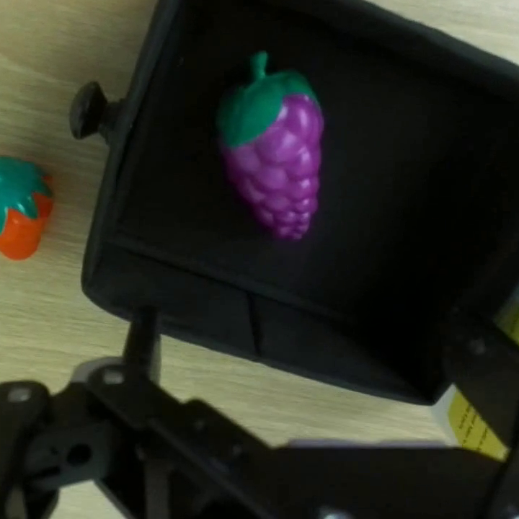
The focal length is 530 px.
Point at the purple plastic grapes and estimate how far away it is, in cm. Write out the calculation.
Position in the image: (279, 169)
Edge pixels: (264, 224), (272, 74)
Apparent size = √((272 − 264)² + (224 − 74)²) = 150 px
Physical size ≈ 6.1 cm
Distance = focal length × physical size ÷ apparent size = 530 × 6.1 ÷ 150 = 21.6 cm
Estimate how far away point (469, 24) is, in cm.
23.0
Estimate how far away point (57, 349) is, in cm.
30.1
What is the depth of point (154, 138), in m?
0.241
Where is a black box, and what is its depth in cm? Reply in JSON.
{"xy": [179, 292], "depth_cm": 23.0}
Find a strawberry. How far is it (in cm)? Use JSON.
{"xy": [3, 208], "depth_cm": 22.1}
